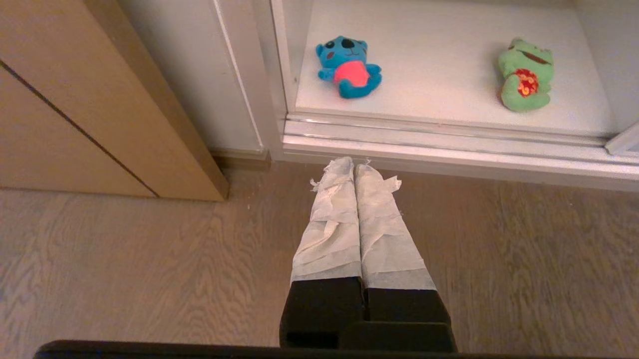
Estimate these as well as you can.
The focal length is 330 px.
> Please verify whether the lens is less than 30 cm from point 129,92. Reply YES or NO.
NO
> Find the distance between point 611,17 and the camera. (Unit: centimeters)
82
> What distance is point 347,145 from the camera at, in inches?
30
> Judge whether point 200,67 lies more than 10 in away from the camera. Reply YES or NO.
YES
